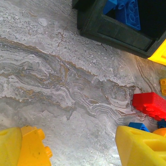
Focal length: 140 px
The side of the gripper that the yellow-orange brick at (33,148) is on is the left.
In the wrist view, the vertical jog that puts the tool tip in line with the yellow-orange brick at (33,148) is 13 mm down.
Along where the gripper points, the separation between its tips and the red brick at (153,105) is 84 mm.
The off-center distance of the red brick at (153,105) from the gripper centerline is 117 mm to the right.
